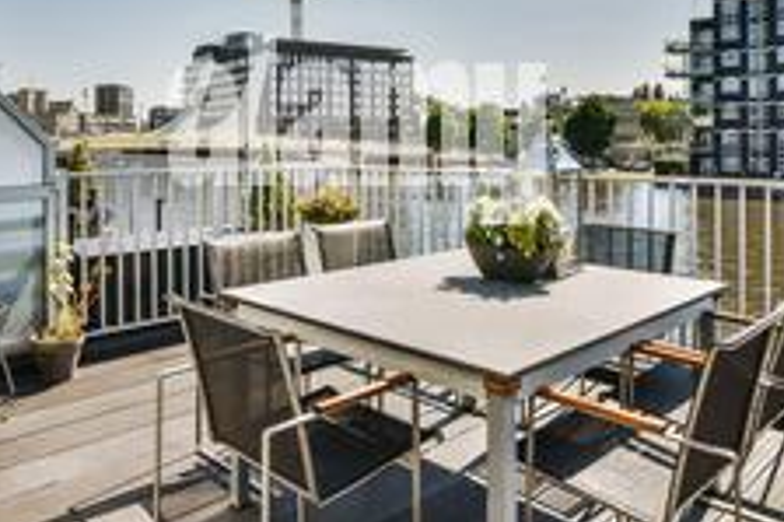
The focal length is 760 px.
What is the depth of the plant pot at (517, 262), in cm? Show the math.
Opposite edges: (471, 258), (558, 271)
Physical size ≈ 32.1 cm
Apparent size = √((558 - 471)² + (271 - 258)²) = 88 px
Distance = focal length × physical size / apparent size = 760 × 32.1 / 88 = 277.2 cm
